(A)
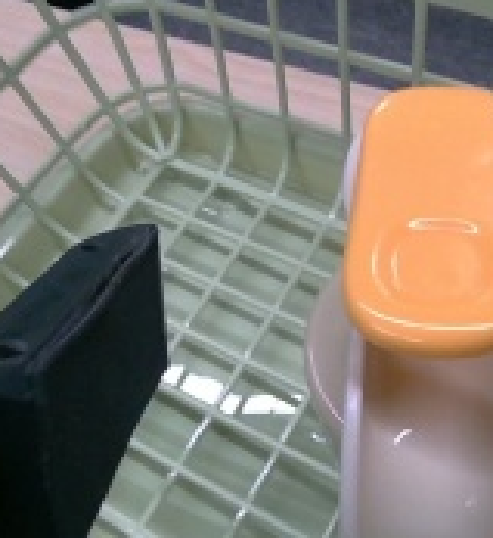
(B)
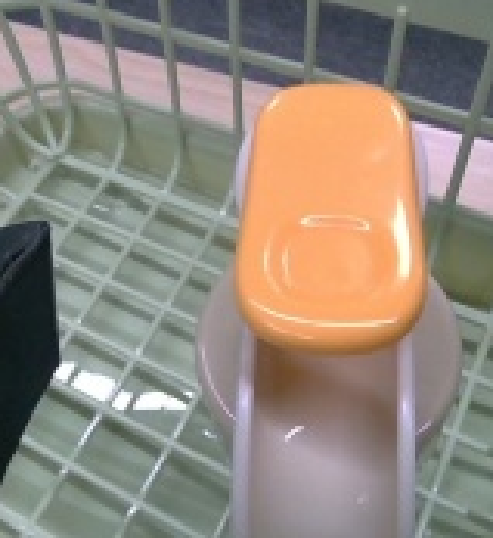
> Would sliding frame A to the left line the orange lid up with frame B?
yes
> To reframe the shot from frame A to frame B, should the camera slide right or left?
right
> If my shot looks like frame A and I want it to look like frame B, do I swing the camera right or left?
right
